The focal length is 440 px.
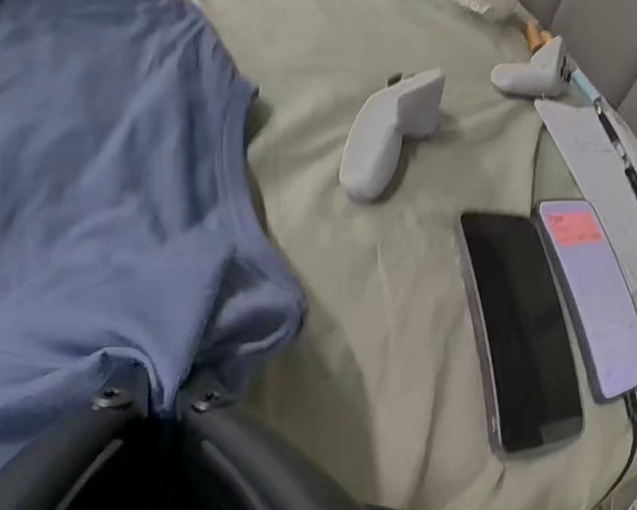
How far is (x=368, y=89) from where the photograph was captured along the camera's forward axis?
1.168ft

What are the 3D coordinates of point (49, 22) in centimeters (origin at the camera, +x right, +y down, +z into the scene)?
(-23.0, -20.8, 29.8)

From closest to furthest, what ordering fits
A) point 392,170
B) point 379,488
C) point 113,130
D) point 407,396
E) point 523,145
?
point 379,488
point 407,396
point 113,130
point 392,170
point 523,145

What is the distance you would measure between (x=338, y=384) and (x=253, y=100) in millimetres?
199

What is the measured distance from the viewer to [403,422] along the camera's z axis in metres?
0.226

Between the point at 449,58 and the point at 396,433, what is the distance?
36.5 cm

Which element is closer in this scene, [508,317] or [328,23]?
[508,317]

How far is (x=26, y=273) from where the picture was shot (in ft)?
0.645

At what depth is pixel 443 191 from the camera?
12.62 inches

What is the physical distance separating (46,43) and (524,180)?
42.2 centimetres

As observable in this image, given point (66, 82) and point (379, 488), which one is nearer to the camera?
point (379, 488)

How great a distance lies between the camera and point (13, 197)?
21.6 cm

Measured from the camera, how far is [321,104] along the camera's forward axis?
330mm

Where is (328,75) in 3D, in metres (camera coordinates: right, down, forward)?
(0.014, -0.148, 0.352)

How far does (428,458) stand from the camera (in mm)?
219

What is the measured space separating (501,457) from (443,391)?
0.055 metres

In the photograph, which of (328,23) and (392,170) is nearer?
(392,170)

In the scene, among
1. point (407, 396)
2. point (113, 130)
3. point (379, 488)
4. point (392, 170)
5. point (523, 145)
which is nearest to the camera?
point (379, 488)

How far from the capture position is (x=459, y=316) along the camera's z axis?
10.60 inches

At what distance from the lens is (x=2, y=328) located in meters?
0.167

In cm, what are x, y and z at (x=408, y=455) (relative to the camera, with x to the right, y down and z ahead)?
(5.2, 10.2, 21.7)

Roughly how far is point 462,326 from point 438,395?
4.7 centimetres

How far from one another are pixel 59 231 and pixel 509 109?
40.8 centimetres
